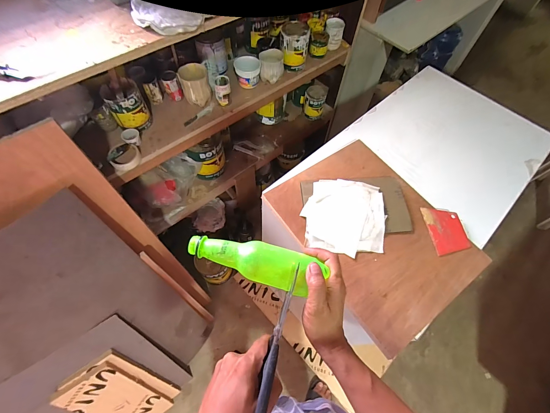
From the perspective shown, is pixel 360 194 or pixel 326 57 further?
pixel 326 57

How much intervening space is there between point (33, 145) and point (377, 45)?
1.23 m

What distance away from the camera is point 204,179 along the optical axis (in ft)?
3.94

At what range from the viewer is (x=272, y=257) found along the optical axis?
0.37 metres

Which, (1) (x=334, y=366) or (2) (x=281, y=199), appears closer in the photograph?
(1) (x=334, y=366)

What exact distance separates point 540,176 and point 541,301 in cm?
84.3

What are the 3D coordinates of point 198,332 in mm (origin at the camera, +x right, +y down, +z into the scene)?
(-330, 543, 1153)

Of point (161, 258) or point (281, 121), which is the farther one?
point (281, 121)

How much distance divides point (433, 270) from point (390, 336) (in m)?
0.16

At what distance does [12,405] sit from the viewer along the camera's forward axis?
0.79 meters

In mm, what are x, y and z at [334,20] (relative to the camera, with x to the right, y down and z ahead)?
(241, -749, 1073)

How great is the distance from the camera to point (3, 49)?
21.46 inches

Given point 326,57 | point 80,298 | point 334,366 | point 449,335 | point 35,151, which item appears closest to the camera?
point 334,366

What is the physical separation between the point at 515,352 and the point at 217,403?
1.57 metres

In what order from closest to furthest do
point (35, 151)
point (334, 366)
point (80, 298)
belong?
point (334, 366) < point (35, 151) < point (80, 298)

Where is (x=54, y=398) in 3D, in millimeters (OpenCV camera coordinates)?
(-669, 583, 811)

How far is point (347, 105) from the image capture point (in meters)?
1.44

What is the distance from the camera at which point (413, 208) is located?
0.61m

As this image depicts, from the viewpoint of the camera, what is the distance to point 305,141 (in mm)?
1511

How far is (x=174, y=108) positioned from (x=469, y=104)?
37.12 inches

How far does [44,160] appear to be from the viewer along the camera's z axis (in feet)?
1.95

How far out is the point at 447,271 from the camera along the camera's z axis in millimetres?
537

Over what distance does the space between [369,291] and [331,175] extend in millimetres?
274
